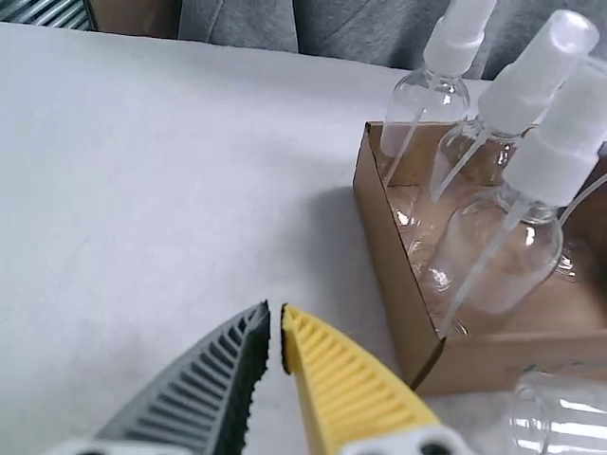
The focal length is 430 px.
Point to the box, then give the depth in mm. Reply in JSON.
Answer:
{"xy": [389, 255], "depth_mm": 226}

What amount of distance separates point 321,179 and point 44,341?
0.193 m

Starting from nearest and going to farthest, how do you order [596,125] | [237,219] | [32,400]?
[596,125], [32,400], [237,219]

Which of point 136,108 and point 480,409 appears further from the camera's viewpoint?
point 136,108

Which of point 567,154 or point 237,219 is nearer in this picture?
point 567,154

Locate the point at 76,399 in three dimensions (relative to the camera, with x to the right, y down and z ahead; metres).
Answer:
(-0.103, 0.077, 0.194)

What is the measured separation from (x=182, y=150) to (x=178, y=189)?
41 mm

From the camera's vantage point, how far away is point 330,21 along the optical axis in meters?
0.422

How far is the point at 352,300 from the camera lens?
0.792 ft

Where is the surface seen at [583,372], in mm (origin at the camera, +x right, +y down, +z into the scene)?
(135, 69, 206)

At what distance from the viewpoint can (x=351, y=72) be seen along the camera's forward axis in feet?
1.322

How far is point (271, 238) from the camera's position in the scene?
0.873ft

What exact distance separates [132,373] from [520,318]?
208 millimetres

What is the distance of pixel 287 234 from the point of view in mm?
269

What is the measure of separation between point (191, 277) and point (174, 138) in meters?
0.128

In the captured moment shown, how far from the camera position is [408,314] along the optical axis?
7.98 inches

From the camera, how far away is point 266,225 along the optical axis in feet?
0.895

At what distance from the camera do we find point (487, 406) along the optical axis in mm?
206
